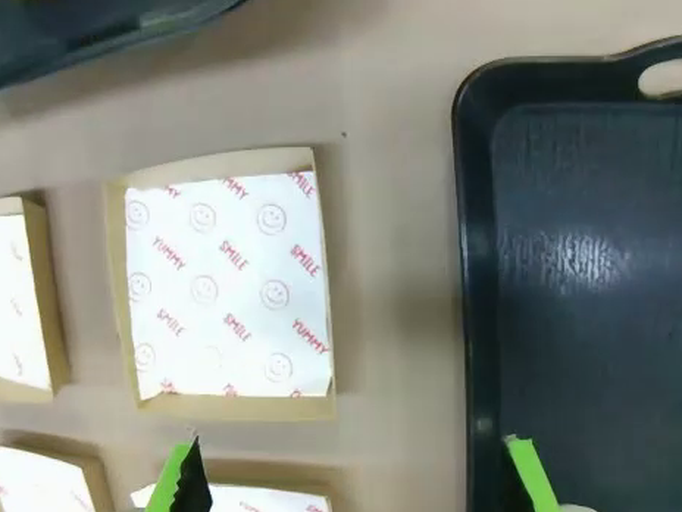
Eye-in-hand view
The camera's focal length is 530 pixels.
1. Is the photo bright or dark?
The photo is brightly lit.
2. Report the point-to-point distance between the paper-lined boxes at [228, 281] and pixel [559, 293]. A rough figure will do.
19 centimetres
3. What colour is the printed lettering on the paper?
The lettering is red.
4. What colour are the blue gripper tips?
Green
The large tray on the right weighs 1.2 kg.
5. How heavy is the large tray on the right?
The large tray on the right weighs 1.2 kg.
